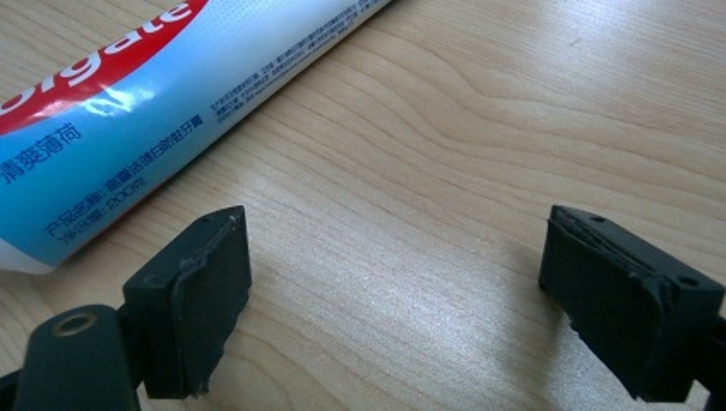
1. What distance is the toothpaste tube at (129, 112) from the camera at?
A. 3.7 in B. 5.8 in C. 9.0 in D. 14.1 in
A.
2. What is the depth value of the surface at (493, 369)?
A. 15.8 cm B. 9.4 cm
B.
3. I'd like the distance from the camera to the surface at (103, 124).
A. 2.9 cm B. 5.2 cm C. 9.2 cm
C.
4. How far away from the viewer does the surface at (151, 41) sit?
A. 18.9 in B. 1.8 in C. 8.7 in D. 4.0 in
D.
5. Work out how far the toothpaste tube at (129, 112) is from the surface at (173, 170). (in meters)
0.021 m.
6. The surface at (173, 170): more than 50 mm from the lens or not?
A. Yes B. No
A.
